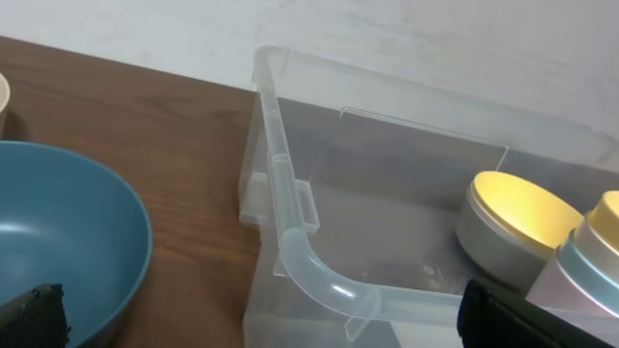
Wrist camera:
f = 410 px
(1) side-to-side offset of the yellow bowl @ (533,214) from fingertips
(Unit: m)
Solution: 0.256 m to the right
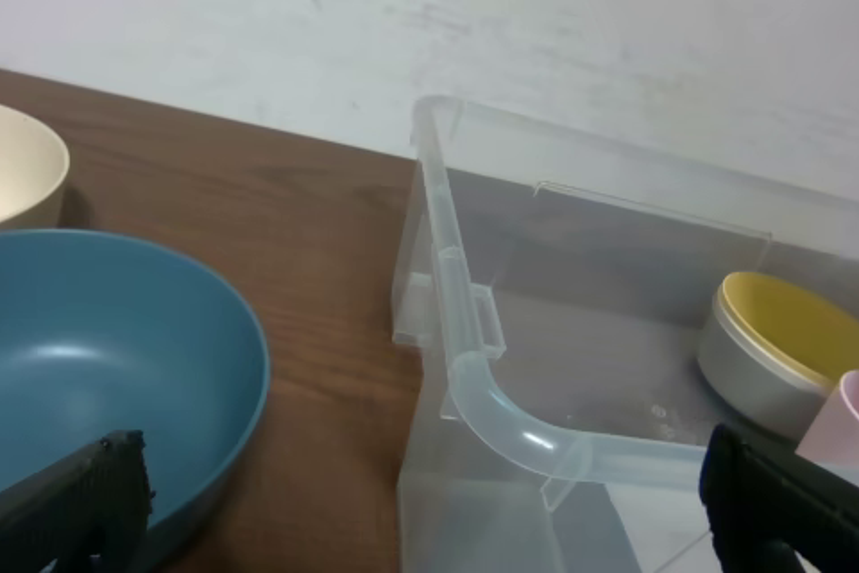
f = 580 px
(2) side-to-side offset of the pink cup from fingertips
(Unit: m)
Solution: 0.207 m to the right
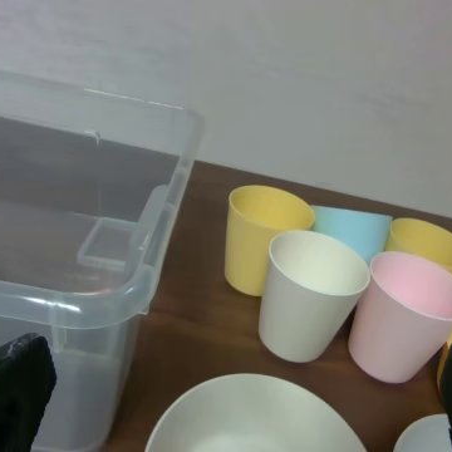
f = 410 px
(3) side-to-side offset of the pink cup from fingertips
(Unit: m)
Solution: 0.116 m to the right
